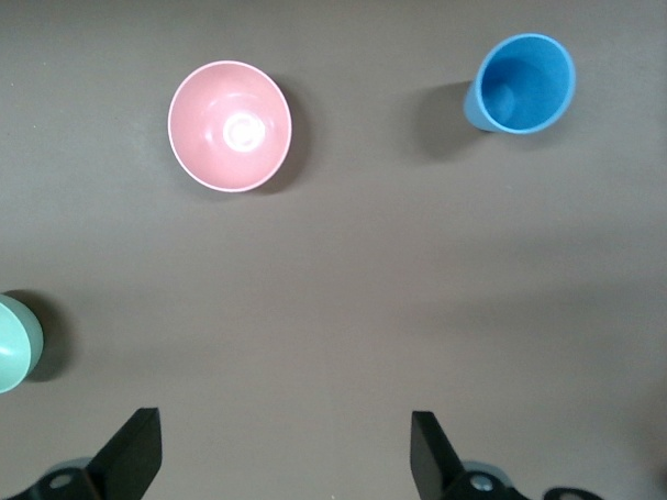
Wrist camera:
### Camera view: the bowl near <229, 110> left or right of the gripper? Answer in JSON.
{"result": "left"}

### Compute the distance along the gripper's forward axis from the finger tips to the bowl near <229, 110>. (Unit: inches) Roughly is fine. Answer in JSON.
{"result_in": 14}

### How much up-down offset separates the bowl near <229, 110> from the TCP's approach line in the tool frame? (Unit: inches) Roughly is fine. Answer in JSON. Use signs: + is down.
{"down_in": -8}

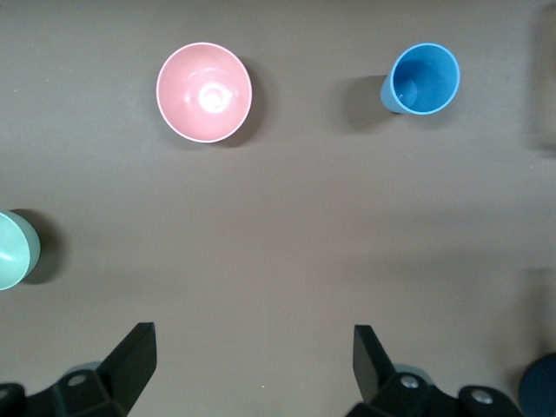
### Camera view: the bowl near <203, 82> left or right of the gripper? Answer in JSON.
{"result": "left"}

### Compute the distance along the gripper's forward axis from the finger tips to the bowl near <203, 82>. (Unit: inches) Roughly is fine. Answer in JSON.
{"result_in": 15}

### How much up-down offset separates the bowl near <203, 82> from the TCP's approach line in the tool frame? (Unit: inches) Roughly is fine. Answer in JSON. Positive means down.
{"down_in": -8}

